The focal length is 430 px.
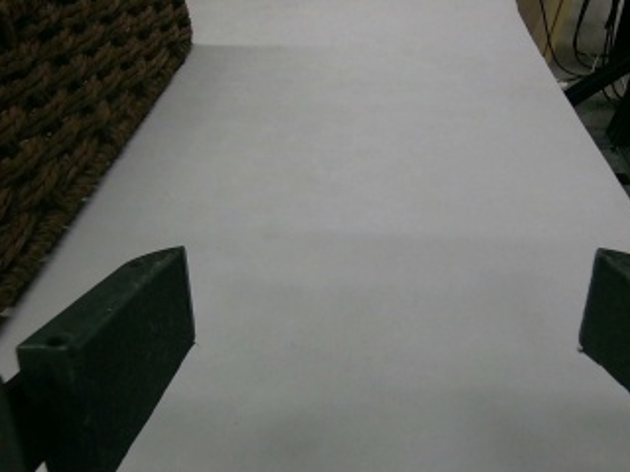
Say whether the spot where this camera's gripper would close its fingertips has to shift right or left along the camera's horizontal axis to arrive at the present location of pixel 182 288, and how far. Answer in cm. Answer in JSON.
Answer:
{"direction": "left", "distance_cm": 4.5}

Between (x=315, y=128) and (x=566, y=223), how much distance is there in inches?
6.20

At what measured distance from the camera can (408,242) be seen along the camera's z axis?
20.6 cm

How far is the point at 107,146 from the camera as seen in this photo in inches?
10.00

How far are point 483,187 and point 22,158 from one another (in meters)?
0.22

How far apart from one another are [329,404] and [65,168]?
174 mm

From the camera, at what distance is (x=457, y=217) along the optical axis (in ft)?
0.71

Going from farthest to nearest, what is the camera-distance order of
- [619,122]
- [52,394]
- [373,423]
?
1. [619,122]
2. [373,423]
3. [52,394]

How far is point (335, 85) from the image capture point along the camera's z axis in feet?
1.03

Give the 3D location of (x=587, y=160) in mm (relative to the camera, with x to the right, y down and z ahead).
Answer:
(162, -45, 242)

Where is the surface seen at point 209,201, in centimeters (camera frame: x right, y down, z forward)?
(-5.6, -1.8, 23.4)

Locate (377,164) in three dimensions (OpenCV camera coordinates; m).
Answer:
(0.037, -0.042, 0.249)

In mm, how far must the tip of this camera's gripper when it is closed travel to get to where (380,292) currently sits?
78

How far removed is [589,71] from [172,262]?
1.87 meters

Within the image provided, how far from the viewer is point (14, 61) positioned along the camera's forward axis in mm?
191

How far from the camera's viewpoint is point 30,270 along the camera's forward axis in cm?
19.8

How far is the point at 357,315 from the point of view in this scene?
0.587ft

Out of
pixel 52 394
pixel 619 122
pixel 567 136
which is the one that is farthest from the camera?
pixel 619 122

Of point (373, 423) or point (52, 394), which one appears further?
point (373, 423)

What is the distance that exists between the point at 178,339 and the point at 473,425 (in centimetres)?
11.0

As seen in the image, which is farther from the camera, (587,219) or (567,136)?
(567,136)

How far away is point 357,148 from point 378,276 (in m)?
0.10

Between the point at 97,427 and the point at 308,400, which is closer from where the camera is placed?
the point at 97,427

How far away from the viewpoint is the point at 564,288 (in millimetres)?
182

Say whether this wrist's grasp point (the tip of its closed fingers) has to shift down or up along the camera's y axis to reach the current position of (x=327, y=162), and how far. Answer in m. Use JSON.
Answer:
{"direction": "up", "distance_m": 0.050}

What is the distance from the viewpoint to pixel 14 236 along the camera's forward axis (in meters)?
0.19

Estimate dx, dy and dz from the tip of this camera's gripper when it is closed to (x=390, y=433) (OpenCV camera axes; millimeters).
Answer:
(9, 62, 34)
